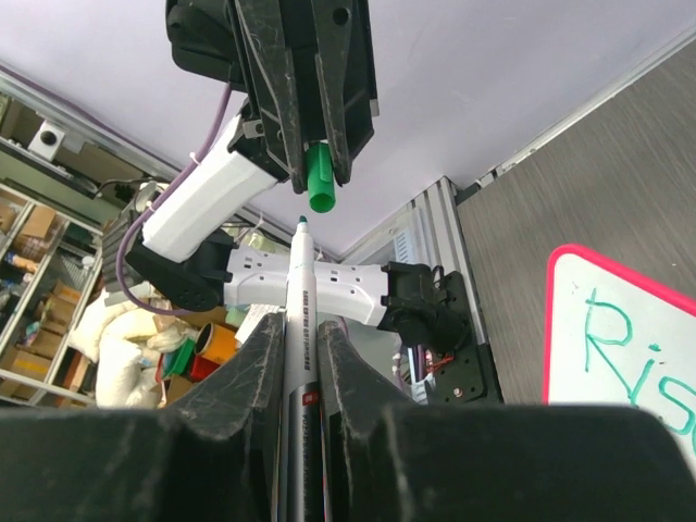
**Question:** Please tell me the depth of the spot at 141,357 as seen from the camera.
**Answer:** 2.91 m

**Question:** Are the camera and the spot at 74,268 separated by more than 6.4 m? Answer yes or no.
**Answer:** No

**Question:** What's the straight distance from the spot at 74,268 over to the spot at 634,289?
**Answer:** 4.25 m

